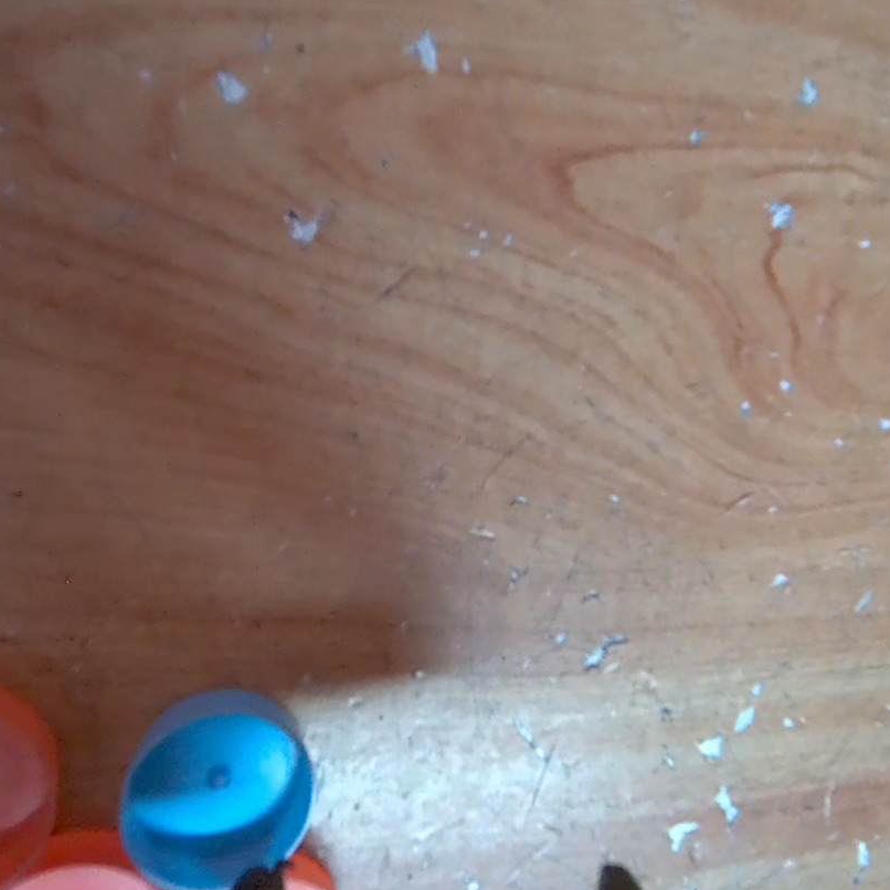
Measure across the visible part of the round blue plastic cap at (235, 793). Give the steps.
Physical size ~ 2.6 cm
Edge pixels: (124, 793), (313, 793)
Apparent size = 313 - 124 = 189 px
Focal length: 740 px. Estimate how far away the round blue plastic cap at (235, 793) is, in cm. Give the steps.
Depth = focal length * physical size / apparent size = 740 * 2.6 / 189 = 10.2 cm
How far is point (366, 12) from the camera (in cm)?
9.8
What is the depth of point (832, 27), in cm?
12.1
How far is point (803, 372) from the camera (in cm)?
13.1
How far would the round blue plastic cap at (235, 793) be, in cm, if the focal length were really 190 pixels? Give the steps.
Depth = focal length * physical size / apparent size = 190 * 2.6 / 189 = 2.6 cm
